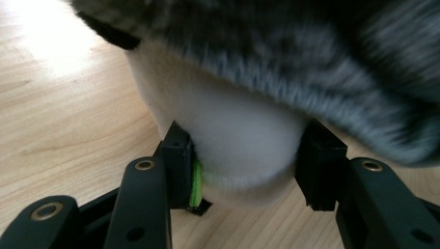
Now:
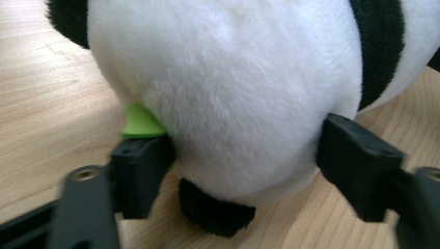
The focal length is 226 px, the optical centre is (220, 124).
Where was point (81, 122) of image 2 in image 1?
[30, 125]
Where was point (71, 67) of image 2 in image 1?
[25, 67]
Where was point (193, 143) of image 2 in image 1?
moved
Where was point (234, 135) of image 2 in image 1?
moved
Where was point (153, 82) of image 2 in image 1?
moved
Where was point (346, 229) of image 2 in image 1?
[274, 226]
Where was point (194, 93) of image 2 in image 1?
moved
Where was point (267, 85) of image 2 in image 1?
moved
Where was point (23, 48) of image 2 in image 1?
out of view
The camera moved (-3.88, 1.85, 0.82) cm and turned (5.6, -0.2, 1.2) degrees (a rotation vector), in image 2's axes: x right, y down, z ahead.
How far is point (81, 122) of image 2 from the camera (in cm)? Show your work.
In image 1: (30, 125)
Lens distortion: small
With the camera's turn undone = (30, 125) rotated by (-5.6, 0.2, -1.2) degrees = (30, 151)
Shift in x = 30 - 81 = -51 px
Pixels from centre = 30 - 220 = -190 px
Depth = (focal length * move right - pixels from centre * move ahead) / shift = (226 * (-3.88) - (-190) * 0.82) / (-51) = (-876.88 - (-155.8)) / (-51) = -721.08 / (-51) = 14.1 cm
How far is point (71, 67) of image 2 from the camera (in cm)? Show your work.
In image 1: (25, 67)
Lens distortion: small
With the camera's turn undone = (25, 67) rotated by (-5.6, 0.2, -1.2) degrees = (29, 94)
Shift in x = 29 - 71 = -42 px
Pixels from centre = 29 - 220 = -191 px
Depth = (focal length * move right - pixels from centre * move ahead) / shift = (226 * (-3.88) - (-191) * 0.82) / (-42) = (-876.88 - (-156.62)) / (-42) = -720.26 / (-42) = 17.1 cm
